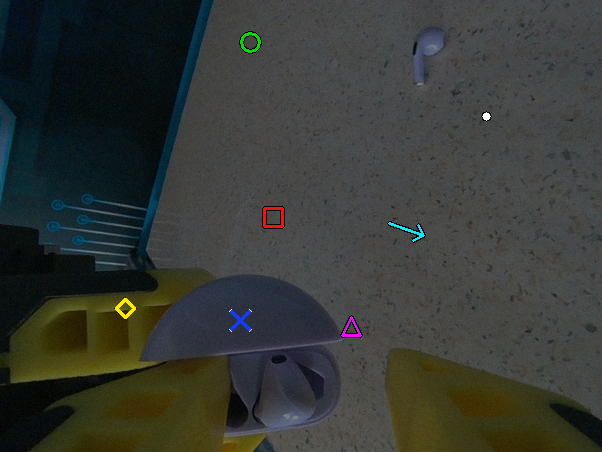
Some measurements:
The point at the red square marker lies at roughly 13.1 inches from the camera.
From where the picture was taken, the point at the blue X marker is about 3.1 inches away.
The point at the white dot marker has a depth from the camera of 7.6 inches.
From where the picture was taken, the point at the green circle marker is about 16.6 inches away.
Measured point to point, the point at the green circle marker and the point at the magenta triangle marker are 13.5 inches apart.
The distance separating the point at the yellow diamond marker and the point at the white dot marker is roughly 7.5 inches.
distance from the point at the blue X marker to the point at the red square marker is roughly 10.1 inches
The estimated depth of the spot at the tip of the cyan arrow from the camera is 8.3 inches.
